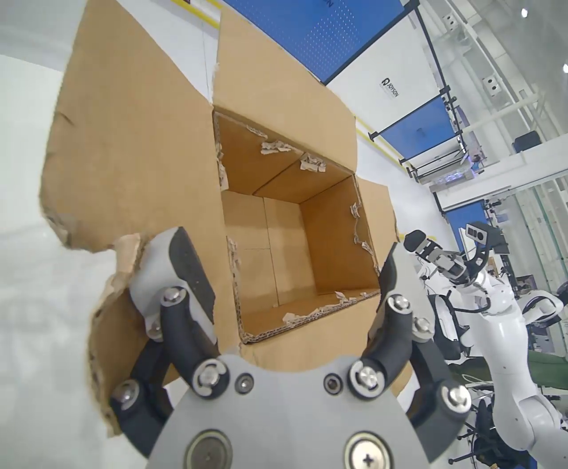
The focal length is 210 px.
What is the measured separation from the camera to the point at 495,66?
13.561 feet

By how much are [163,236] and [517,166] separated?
6.65 metres

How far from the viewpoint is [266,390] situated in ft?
0.19

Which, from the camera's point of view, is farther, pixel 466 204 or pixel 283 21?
pixel 466 204

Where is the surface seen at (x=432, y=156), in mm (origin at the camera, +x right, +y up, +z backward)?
(2919, 1606, -4196)

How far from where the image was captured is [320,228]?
18.40 inches

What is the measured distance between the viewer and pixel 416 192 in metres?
4.37

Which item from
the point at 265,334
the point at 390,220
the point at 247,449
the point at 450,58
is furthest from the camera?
the point at 450,58

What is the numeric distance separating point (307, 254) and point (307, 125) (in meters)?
0.27

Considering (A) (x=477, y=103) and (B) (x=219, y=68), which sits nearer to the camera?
(B) (x=219, y=68)

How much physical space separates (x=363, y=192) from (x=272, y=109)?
23.9cm

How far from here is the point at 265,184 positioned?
0.38m

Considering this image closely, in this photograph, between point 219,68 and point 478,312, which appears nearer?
point 219,68

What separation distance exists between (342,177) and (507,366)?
0.58 meters

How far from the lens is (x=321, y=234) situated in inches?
18.22

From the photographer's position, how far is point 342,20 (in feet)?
5.51

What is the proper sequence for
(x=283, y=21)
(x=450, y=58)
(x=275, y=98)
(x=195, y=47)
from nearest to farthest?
(x=275, y=98) → (x=195, y=47) → (x=283, y=21) → (x=450, y=58)

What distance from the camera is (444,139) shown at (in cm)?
370.0

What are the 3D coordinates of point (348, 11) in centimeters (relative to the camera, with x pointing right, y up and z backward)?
(49.1, 184.7, -161.5)

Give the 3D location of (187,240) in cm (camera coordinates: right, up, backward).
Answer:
(-5.2, -0.3, -10.8)

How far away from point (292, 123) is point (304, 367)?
29.1 centimetres

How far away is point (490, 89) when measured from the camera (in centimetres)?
430.8

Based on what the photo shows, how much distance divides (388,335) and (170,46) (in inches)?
68.91
